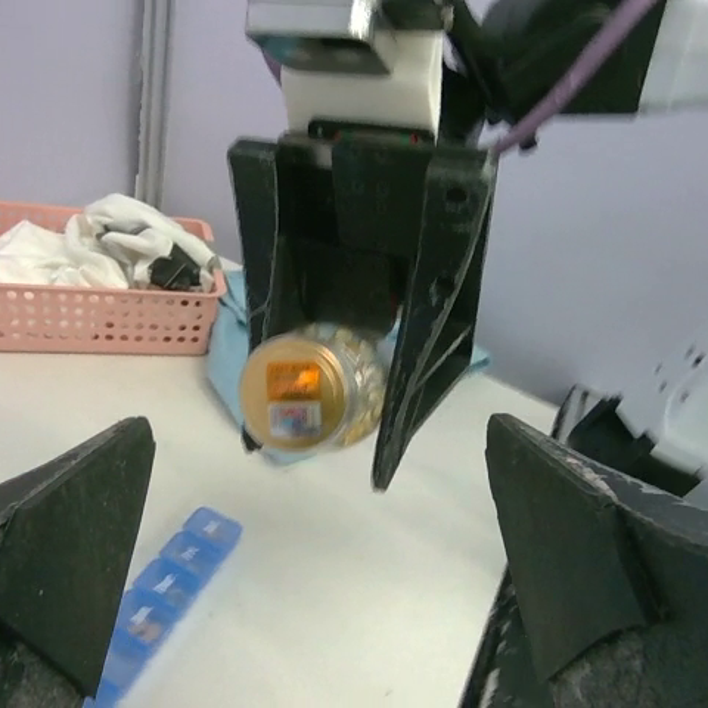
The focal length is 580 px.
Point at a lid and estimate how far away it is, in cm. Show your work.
Location: (292, 390)
Edge pixels: (293, 335), (293, 450)
Span in pixels = 450 - 335 = 115 px
Physical span ≈ 3.8 cm
Distance from the camera = focal length * physical span / span in pixels = 580 * 3.8 / 115 = 19.2 cm
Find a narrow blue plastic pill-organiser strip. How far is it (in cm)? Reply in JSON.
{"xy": [161, 596], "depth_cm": 37.6}
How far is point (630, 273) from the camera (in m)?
0.679
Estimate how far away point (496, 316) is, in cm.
77.7
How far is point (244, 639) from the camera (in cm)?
38.6
